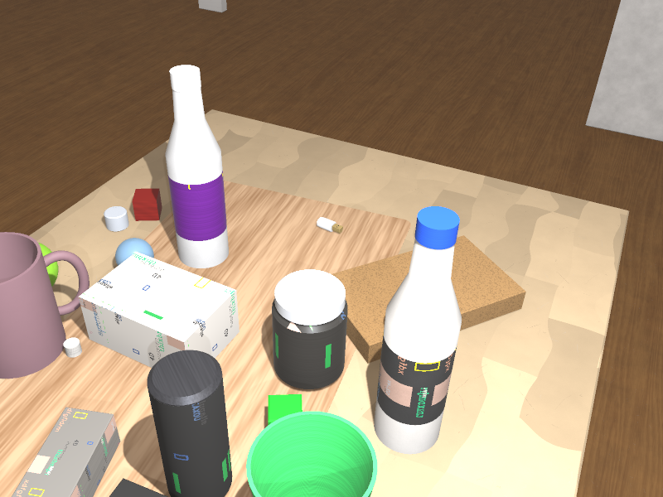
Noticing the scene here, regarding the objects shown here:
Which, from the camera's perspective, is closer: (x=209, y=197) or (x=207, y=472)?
(x=207, y=472)

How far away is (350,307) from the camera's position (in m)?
0.699

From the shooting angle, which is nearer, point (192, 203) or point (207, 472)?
point (207, 472)

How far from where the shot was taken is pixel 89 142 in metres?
2.444

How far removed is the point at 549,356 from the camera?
68.8 centimetres

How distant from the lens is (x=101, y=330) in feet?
2.182

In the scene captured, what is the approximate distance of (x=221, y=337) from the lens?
2.198 feet

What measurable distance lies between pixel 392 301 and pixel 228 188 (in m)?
0.468

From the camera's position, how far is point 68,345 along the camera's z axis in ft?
2.173

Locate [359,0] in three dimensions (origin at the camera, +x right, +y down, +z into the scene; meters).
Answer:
(0.164, -1.463, 3.932)

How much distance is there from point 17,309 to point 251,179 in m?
0.418

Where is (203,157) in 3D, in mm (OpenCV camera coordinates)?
(-135, -96, 706)

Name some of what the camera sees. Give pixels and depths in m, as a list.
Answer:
- mug (31, 305): 0.613 m
- plug (329, 225): 0.847 m

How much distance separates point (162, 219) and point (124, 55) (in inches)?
100.17

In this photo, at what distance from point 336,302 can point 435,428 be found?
13.9cm

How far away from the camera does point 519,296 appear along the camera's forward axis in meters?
0.729

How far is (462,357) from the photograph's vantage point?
2.243 ft

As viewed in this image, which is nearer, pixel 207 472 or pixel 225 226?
pixel 207 472
